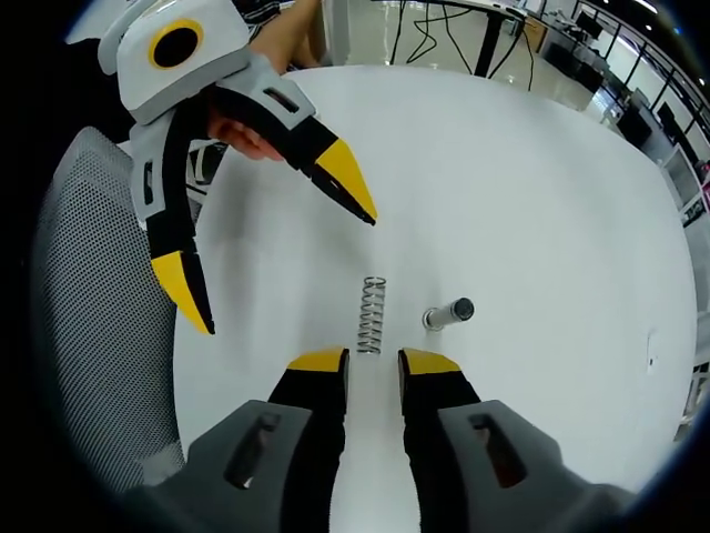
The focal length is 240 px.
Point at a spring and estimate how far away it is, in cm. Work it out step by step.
Pixel: (373, 289)
Edge pixels: (368, 353), (374, 277)
Size in pixels = sqrt((374 - 368)**2 + (353 - 277)**2) = 76 px
True size ~ 5.5 cm
Depth = focal length * true size / size in pixels = 240 * 5.5 / 76 = 17.4 cm
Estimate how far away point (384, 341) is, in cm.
15.4
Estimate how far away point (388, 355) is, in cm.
15.0
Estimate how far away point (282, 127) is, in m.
0.10
